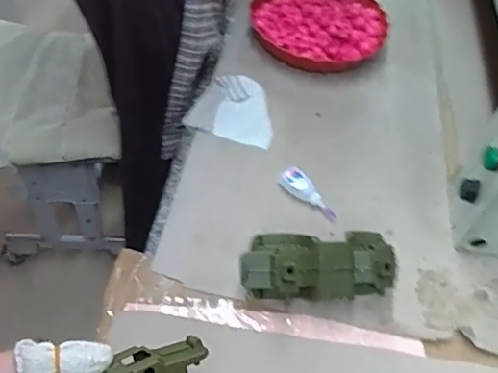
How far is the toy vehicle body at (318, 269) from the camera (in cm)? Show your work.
Opposite edges: (241, 268), (395, 264)
Actual size ≈ 18.8 cm
Size in pixels = √((395 - 241)² + (268 - 264)²) = 154 px
Focal length ≈ 550 px
Distance from the camera = focal length · actual size / size in pixels = 550 · 18.8 / 154 = 67.1 cm
